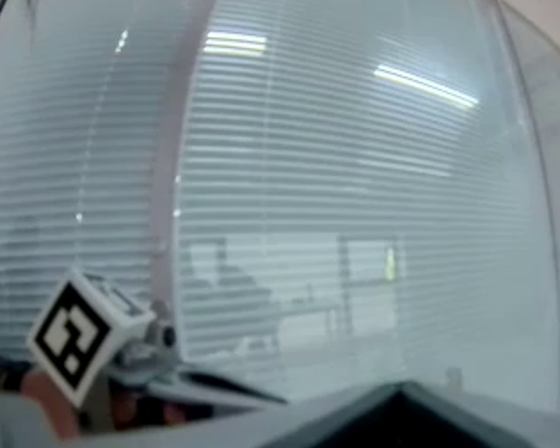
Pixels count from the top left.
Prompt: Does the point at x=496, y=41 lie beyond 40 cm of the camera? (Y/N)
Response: Y

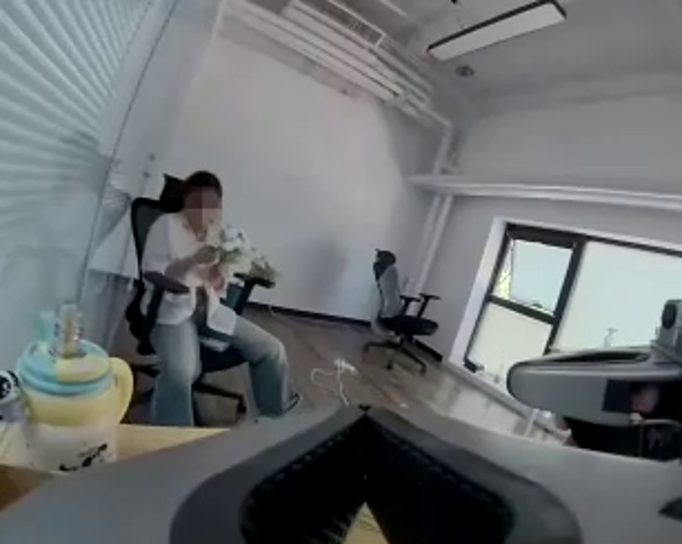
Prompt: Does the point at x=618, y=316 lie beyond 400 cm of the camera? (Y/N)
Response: N

